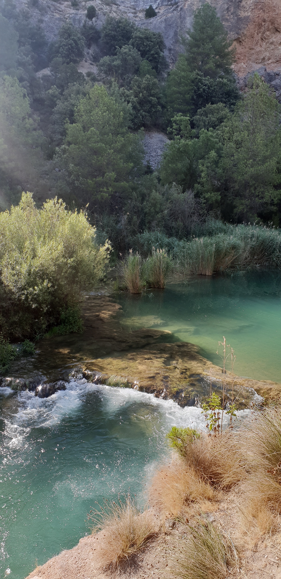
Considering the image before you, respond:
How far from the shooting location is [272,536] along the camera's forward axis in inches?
81.2

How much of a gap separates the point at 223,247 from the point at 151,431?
10073mm

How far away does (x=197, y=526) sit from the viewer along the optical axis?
2.34 m

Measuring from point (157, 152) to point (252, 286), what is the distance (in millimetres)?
19226

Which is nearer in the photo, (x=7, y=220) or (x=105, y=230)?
(x=7, y=220)

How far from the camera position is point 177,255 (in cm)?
1345

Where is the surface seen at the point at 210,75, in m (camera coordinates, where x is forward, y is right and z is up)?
(31.55, 6.38, 19.47)

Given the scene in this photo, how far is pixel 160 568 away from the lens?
215 cm

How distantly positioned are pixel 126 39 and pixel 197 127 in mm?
15917

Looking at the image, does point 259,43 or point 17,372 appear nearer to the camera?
point 17,372

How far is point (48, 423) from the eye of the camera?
14.4ft

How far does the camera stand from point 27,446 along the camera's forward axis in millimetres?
3887

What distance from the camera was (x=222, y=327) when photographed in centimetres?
763

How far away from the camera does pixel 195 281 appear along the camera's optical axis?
12.3 m

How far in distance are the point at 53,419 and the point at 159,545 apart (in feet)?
8.01

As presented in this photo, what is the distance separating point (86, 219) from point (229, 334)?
11230 millimetres

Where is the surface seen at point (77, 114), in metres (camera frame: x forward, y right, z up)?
(17.77, -3.23, 8.93)

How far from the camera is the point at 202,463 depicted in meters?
2.93

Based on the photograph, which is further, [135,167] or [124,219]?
[135,167]

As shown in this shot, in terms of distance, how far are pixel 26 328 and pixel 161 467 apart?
13.2 feet

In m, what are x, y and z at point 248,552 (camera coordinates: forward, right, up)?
(2.04, 0.63, -1.54)

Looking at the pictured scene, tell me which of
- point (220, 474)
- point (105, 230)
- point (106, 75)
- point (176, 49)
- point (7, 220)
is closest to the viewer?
point (220, 474)

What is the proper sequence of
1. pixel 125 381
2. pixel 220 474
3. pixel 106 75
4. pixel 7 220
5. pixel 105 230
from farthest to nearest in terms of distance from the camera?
1. pixel 106 75
2. pixel 105 230
3. pixel 7 220
4. pixel 125 381
5. pixel 220 474
